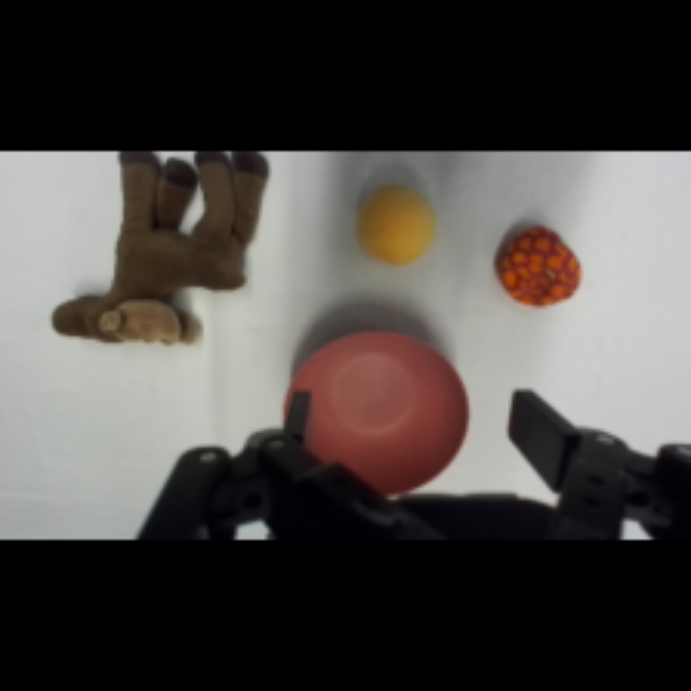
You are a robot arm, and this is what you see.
[request] Determine the physical width of the plain yellow ball at (396, 223). [millimetres]
[reply] 64 mm
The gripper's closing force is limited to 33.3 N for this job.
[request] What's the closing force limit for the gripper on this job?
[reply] 33.3 N
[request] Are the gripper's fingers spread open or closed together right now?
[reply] Open
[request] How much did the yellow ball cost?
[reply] Can't tell from the photo
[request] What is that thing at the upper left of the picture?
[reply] A brown plush animal
